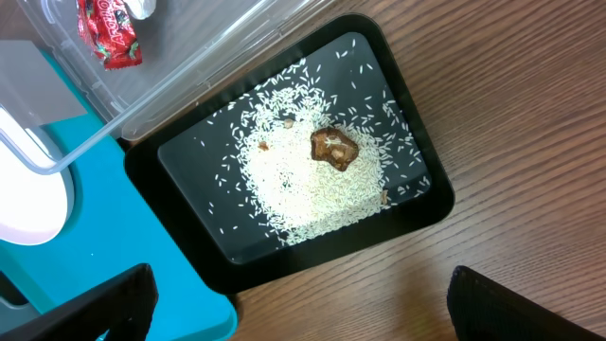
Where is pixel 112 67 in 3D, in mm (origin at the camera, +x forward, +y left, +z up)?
(263, 162, 88)

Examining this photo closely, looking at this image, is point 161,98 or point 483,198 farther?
point 161,98

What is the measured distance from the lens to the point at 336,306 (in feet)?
1.211

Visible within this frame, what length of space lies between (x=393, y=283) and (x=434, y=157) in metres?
0.161

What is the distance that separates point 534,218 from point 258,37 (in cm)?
30.8

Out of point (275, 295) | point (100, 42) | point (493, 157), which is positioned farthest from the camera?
point (275, 295)

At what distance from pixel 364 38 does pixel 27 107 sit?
0.290 meters

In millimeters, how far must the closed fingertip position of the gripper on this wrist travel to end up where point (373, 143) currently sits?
213

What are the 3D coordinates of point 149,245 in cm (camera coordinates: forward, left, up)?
(38.5, 19.0, -9.6)

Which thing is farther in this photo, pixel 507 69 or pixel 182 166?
pixel 182 166

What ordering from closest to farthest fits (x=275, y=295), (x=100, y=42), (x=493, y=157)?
(x=100, y=42)
(x=493, y=157)
(x=275, y=295)

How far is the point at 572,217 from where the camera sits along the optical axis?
0.924 ft

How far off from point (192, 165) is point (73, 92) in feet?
0.438

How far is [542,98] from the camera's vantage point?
0.252 meters

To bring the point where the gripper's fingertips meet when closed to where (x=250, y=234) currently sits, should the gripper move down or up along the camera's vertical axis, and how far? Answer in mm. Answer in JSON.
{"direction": "down", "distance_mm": 40}

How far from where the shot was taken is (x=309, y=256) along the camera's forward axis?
0.326 metres

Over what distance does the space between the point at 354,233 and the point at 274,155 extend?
11.5cm

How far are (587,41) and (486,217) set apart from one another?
163 millimetres

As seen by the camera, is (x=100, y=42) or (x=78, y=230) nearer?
(x=100, y=42)

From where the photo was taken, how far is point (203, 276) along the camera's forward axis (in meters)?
0.337

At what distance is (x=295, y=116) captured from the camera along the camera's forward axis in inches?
11.50

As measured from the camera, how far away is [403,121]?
277 millimetres

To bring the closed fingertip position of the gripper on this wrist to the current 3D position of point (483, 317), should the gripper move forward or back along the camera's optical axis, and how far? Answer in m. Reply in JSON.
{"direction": "back", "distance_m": 0.017}

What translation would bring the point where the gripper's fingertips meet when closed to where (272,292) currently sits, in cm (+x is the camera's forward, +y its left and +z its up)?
(28.4, 3.4, -11.7)

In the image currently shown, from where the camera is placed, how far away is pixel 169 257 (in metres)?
0.386

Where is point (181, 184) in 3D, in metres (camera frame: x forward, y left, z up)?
(0.344, 0.133, -0.017)

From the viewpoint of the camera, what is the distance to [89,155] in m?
0.353
